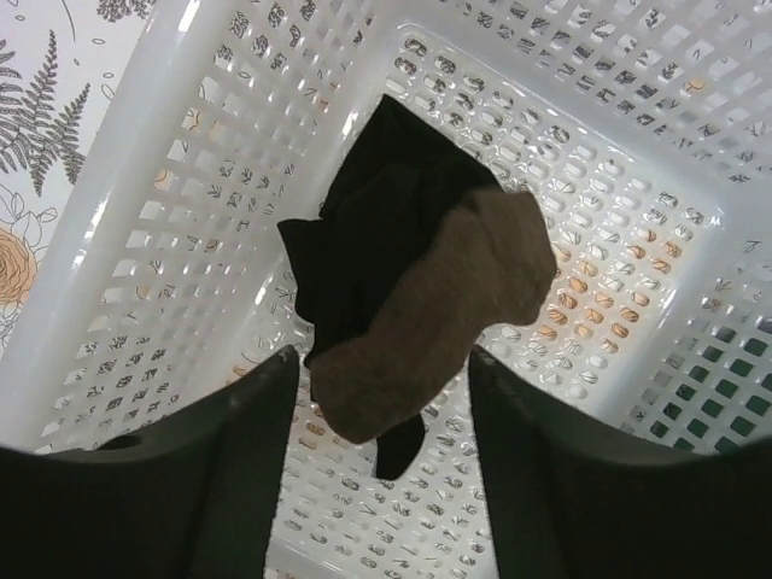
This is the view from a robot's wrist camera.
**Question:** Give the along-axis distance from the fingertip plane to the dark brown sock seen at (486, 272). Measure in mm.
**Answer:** I'd say 52 mm.

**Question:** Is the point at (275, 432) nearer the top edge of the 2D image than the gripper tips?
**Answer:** No.

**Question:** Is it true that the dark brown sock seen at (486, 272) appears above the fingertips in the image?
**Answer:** Yes.

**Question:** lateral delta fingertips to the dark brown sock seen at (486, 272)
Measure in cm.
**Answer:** It comes to 4.3 cm right.

